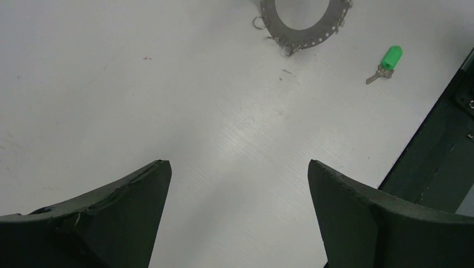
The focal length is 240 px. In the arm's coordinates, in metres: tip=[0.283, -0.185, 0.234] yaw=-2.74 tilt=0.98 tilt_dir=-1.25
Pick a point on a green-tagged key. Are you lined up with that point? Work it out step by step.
Green-tagged key: at (385, 71)
Where the gripper would land if it went straight down: (222, 161)
Gap right in the image ~ 0.267 m
Gap up in the image ~ 0.148 m
Image right, in the arm's axes = (cos(yaw), sin(yaw)) = (cos(-2.74), sin(-2.74)) = (-0.920, -0.391)
Image up, in the arm's axes = (-sin(yaw), cos(yaw)) = (0.391, -0.920)
Move = gap right * image right + gap up * image up = 0.267 * (-0.920, -0.391) + 0.148 * (0.391, -0.920) = (-0.188, -0.241) m
New position = tip + move = (0.283, -0.185) + (-0.188, -0.241) = (0.095, -0.426) m
Distance to move = sqrt((-0.188)**2 + (-0.241)**2) = 0.306 m
Lined up (within 0.02 m)? 0.306 >= 0.02, so no
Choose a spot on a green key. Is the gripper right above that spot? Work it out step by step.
Green key: at (392, 57)
Where the gripper would land if it went straight down: (222, 161)
Gap right in the image ~ 0.282 m
Gap up in the image ~ 0.173 m
Image right, in the arm's axes = (cos(yaw), sin(yaw)) = (cos(-2.74), sin(-2.74)) = (-0.920, -0.391)
Image up, in the arm's axes = (-sin(yaw), cos(yaw)) = (0.391, -0.920)
Move = gap right * image right + gap up * image up = 0.282 * (-0.920, -0.391) + 0.173 * (0.391, -0.920) = (-0.192, -0.269) m
New position = tip + move = (0.283, -0.185) + (-0.192, -0.269) = (0.091, -0.454) m
Distance to move = sqrt((-0.192)**2 + (-0.269)**2) = 0.330 m
Lined up (within 0.02 m)? 0.330 >= 0.02, so no
